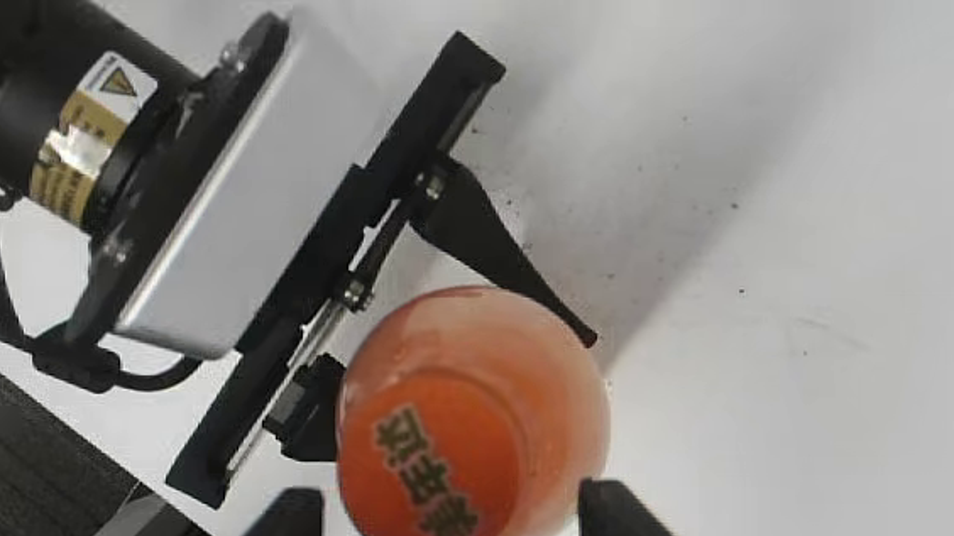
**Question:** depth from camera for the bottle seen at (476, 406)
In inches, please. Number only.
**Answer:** 5

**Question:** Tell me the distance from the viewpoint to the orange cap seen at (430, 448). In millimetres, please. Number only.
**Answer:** 124

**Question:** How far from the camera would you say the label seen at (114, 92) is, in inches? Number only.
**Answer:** 8

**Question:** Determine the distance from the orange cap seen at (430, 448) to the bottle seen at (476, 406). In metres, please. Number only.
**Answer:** 0.01

